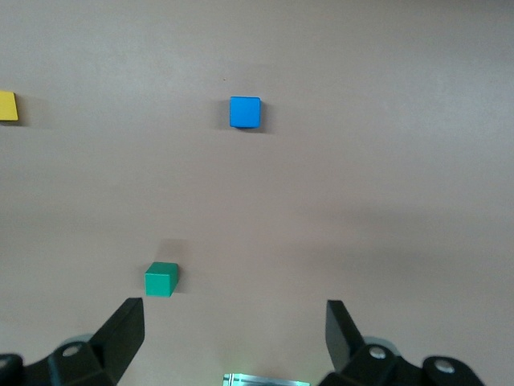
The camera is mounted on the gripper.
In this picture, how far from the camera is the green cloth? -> I can't answer that: there isn't a green cloth in the photo.
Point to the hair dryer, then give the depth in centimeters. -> The camera can't see the hair dryer from here.
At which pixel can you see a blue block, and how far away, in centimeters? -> (245,112), 52.0 cm
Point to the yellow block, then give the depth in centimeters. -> (6,106), 55.4 cm
